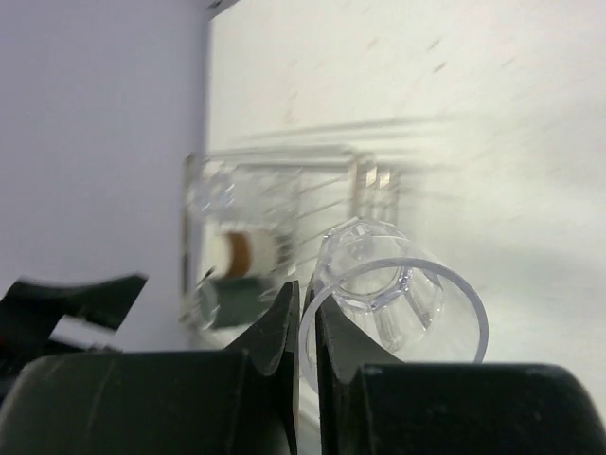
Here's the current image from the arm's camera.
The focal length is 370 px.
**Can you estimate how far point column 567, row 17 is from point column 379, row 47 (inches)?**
Approximately 8.0 in

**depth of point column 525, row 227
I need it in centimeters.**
Approximately 32.8 cm

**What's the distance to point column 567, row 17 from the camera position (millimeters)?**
Approximately 295 mm

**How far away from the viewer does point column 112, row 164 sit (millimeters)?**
Approximately 727 mm

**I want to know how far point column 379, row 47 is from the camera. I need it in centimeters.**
Approximately 44.9 cm

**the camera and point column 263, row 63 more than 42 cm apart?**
Yep

